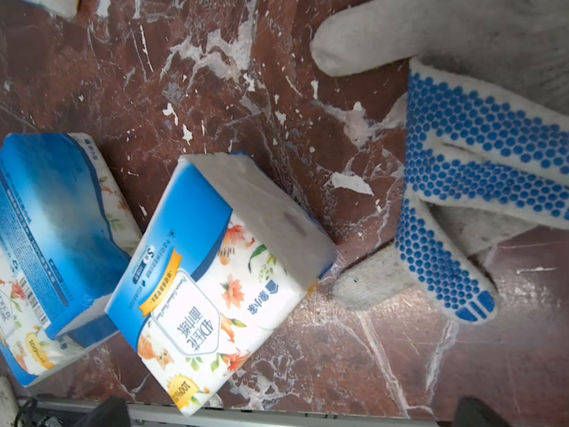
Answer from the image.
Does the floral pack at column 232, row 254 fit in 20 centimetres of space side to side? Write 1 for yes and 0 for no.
1

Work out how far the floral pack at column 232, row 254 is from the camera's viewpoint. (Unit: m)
It's roughly 0.164 metres from the lens.

